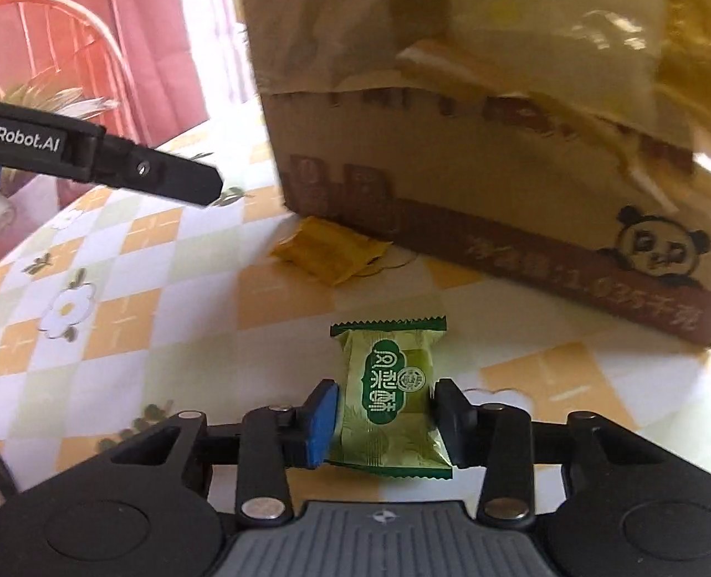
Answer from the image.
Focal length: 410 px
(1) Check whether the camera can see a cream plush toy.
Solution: no
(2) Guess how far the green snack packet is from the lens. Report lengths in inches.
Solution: 5.3 inches.
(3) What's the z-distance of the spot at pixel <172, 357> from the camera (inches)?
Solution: Around 8.3 inches.
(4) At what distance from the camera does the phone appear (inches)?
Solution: I don't see a phone.
